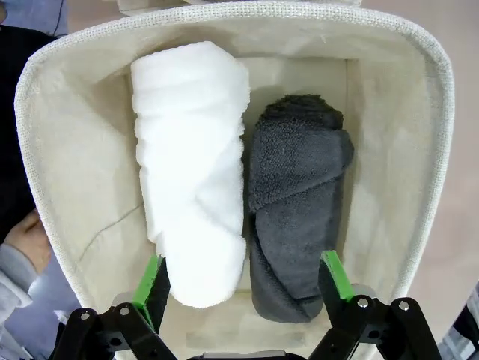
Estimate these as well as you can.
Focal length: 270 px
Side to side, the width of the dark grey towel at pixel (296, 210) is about 7.5 cm.
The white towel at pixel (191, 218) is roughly 7.6 cm across.
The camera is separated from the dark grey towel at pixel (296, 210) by 19.8 cm.
